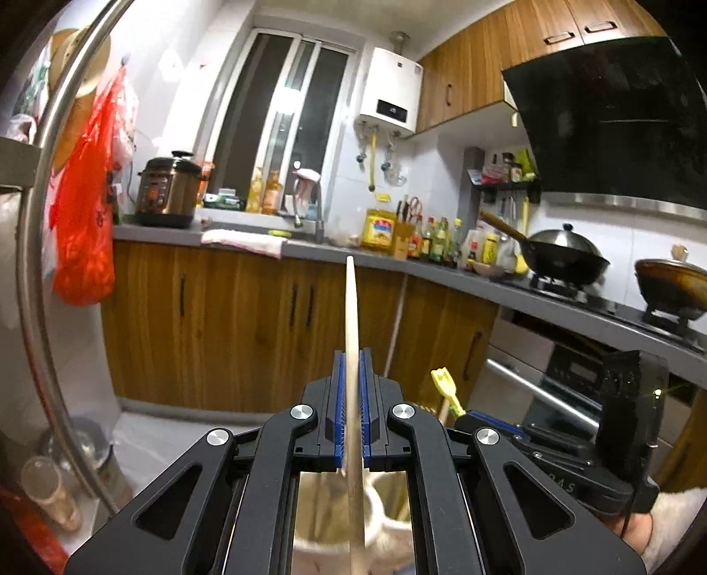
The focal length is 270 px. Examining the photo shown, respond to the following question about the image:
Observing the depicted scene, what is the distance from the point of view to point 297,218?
116.7 cm

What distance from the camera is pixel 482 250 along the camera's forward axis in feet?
4.169

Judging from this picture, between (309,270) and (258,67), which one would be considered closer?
(309,270)

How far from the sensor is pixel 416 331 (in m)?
0.985

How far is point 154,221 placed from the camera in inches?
30.30

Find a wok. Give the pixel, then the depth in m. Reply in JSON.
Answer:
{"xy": [561, 261], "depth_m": 0.647}

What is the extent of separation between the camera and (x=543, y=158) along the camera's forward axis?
2.727 feet

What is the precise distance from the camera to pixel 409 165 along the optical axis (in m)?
1.538

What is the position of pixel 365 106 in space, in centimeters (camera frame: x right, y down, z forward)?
(6.3, -100.2, 122.5)

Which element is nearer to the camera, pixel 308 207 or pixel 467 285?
pixel 467 285

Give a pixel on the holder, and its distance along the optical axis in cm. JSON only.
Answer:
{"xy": [327, 513], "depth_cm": 16.2}

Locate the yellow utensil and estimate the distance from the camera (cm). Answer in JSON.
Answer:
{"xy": [446, 385], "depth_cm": 20.4}

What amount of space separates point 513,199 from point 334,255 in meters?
0.931

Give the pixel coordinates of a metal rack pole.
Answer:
(35, 266)

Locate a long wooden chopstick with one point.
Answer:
[351, 310]

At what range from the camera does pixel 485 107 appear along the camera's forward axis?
86.5 cm

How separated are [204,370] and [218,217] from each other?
79.0 centimetres

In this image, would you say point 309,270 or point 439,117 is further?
point 439,117

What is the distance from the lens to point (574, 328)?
40.7 centimetres

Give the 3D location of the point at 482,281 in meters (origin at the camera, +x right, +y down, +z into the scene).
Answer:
(0.349, -0.031, 0.684)

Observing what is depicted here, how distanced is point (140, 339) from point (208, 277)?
1.236 feet

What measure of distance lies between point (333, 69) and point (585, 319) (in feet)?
6.393
